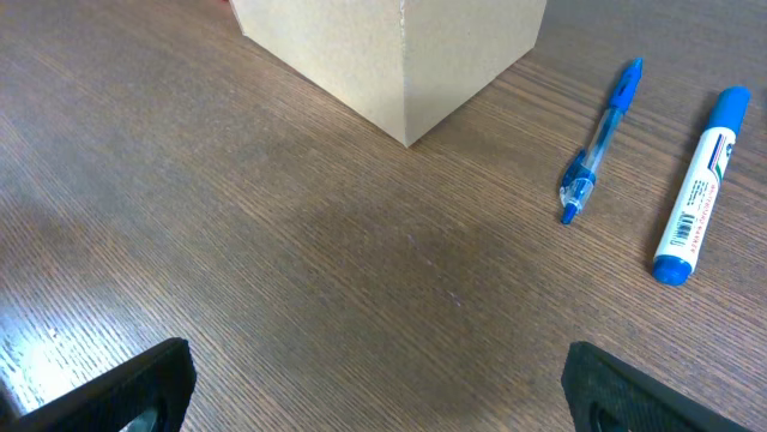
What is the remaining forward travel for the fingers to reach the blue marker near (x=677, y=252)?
About 8.4 centimeters along the axis.
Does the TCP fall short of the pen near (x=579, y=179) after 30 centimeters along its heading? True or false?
false
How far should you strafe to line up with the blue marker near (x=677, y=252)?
13.7 centimeters right.
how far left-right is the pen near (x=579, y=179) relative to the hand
I'd say 10.9 centimeters right.
